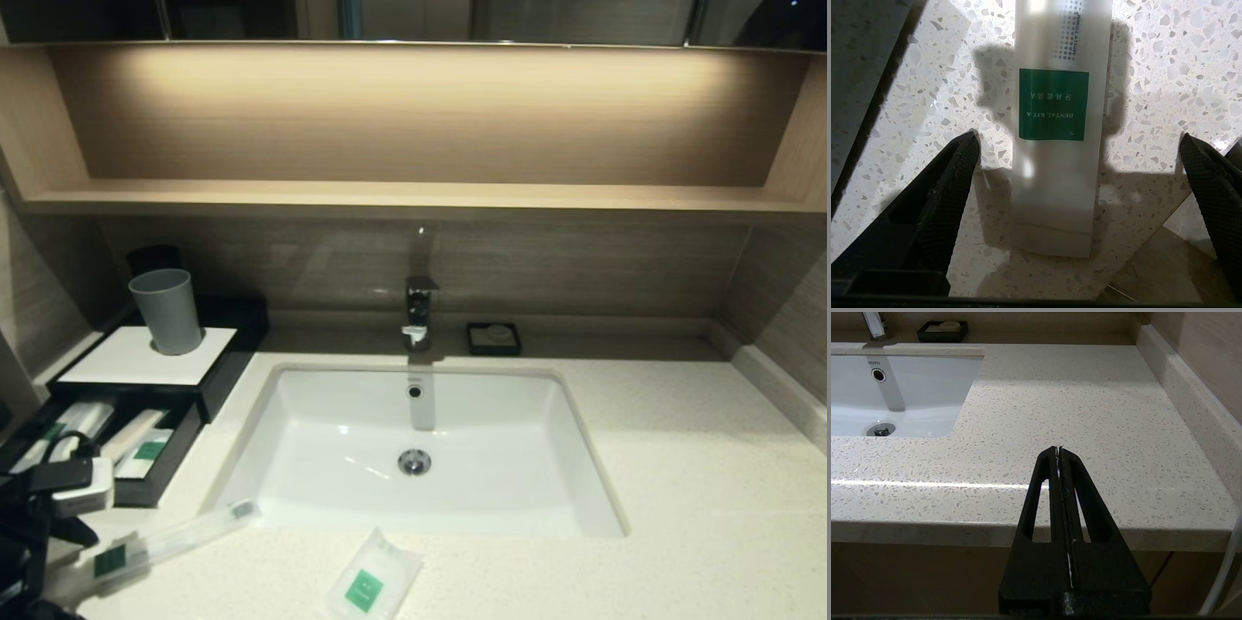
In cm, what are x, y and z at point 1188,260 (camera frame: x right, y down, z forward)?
(56.6, 39.9, 98.9)

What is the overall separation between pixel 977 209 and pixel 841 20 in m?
0.10

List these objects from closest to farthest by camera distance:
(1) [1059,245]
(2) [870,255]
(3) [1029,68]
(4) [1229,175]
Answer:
(2) [870,255] → (4) [1229,175] → (3) [1029,68] → (1) [1059,245]

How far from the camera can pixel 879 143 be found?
138 mm

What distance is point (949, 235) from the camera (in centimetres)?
9.2

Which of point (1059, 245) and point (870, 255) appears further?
point (1059, 245)

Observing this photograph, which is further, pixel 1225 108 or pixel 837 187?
pixel 837 187

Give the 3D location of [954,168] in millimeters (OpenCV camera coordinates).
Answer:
(-28, 5, 97)

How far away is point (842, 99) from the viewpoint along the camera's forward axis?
12.0 cm

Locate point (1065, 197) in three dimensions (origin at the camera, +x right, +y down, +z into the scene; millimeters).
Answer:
(14, 21, 131)

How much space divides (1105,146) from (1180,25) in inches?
2.31

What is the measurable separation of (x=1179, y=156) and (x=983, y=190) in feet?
0.32

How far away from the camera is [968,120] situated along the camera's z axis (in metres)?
0.13

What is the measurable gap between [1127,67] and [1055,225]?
0.08 m

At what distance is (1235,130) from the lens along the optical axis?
12.0 cm

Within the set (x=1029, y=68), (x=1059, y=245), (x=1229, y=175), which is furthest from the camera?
(x=1059, y=245)

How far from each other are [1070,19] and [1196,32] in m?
0.05

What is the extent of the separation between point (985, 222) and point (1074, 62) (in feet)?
0.30

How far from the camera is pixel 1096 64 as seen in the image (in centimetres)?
10.8

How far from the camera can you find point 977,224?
147mm

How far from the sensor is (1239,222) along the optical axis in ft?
0.24

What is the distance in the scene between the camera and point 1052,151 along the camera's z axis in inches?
4.76

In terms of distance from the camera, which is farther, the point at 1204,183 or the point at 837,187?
the point at 837,187
